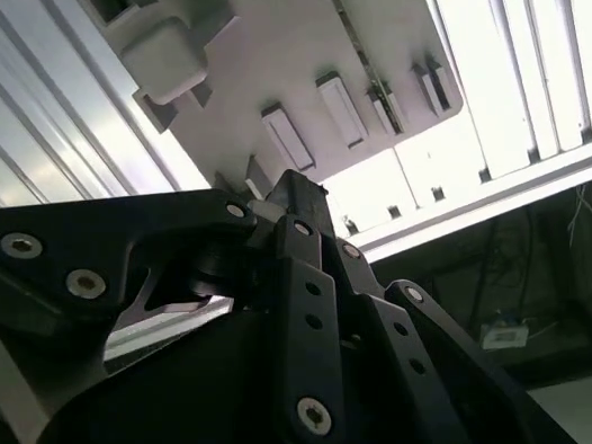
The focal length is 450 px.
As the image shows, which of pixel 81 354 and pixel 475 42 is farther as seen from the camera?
pixel 475 42

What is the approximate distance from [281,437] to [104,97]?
342mm

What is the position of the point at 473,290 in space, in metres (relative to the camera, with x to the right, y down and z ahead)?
(0.573, 0.221, 1.479)

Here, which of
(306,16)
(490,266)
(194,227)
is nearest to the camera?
(194,227)

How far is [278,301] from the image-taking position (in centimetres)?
8.9

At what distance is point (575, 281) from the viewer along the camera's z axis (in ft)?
4.81

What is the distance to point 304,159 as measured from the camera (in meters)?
0.35

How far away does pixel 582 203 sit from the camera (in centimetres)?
130.9

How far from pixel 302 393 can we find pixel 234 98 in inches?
11.67

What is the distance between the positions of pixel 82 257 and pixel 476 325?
5.438ft

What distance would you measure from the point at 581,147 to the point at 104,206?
39.0cm

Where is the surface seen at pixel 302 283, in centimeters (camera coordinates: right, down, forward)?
(0.1, 1.3, 9.5)

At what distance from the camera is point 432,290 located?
4.831 ft

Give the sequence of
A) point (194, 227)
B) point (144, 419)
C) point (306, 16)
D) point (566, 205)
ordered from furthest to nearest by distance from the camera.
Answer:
1. point (566, 205)
2. point (306, 16)
3. point (194, 227)
4. point (144, 419)

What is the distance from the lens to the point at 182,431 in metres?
0.06

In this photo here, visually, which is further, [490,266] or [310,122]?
[490,266]

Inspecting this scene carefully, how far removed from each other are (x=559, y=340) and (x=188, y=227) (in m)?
1.82

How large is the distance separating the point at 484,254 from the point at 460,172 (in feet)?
3.67

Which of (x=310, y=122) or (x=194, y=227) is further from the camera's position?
(x=310, y=122)

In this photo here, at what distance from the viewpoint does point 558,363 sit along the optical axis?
1.64 meters

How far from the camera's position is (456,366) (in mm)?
107

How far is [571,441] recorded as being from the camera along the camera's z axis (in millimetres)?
92

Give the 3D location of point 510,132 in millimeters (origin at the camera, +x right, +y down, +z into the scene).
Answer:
(170, -71, 362)
